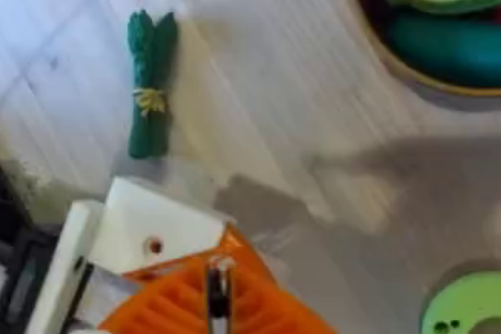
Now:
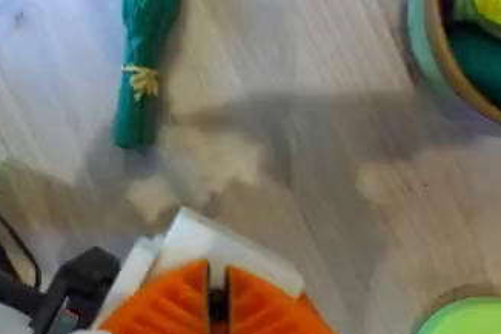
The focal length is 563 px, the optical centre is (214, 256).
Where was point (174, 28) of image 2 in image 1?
[174, 53]
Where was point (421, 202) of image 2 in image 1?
[413, 183]
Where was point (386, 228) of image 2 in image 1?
[381, 211]
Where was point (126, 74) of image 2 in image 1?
[135, 96]
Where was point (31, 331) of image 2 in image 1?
[6, 277]
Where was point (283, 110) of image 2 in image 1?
[274, 111]
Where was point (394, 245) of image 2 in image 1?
[391, 227]
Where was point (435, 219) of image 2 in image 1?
[429, 198]
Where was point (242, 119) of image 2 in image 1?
[238, 124]
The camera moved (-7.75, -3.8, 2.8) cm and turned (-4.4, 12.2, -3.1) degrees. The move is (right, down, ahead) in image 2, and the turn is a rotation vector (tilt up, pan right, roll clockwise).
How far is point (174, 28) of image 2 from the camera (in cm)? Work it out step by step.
Same point in image 1: (174, 53)
Lens distortion: small
Without the rotation = (174, 53) rotated by (4.4, -12.2, 3.1) degrees = (60, -12)
Disparity in x = 60 − 174 = -114 px
Pixels from centre = 60 − 214 = -154 px
Depth = (focal length × move right − pixels from centre × move ahead) ÷ disparity = (563 × (-7.75) − (-154) × 2.8) ÷ (-114) = (-4363.25 − (-431.2)) ÷ (-114) = -3932.05 ÷ (-114) = 34.5 cm
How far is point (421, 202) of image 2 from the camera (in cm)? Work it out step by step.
Same point in image 1: (413, 183)
Lens distortion: small
Without the rotation = (413, 183) rotated by (4.4, -12.2, 3.1) degrees = (292, 151)
Disparity in x = 292 − 421 = -129 px
Pixels from centre = 292 − 214 = 78 px
Depth = (focal length × move right − pixels from centre × move ahead) ÷ disparity = (563 × (-7.75) − 78 × 2.8) ÷ (-129) = (-4363.25 − 218.4) ÷ (-129) = -4581.65 ÷ (-129) = 35.5 cm
